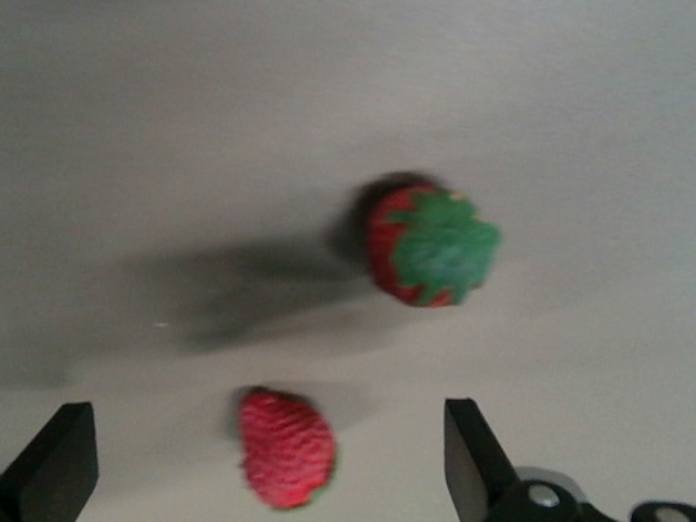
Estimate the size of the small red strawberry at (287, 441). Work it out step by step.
Physical size: about 3.4 cm
Edges: (283, 393), (294, 507)
Size in pixels = sqrt((294 - 283)^2 + (507 - 393)^2) = 115 px
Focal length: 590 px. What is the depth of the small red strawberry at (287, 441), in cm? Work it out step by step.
Depth = focal length * physical size / size in pixels = 590 * 3.4 / 115 = 17.4 cm
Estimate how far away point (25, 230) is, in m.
0.15
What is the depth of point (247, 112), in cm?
13.8
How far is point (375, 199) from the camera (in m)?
0.16
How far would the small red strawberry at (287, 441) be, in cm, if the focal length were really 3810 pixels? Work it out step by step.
Depth = focal length * physical size / size in pixels = 3810 * 3.4 / 115 = 112.6 cm
